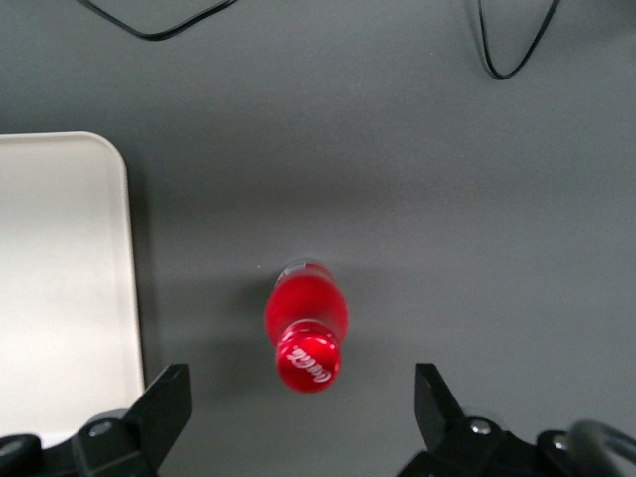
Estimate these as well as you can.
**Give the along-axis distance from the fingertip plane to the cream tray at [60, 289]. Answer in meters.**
Approx. 0.169 m

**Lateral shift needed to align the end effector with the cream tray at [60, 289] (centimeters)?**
Left by 21.6 cm

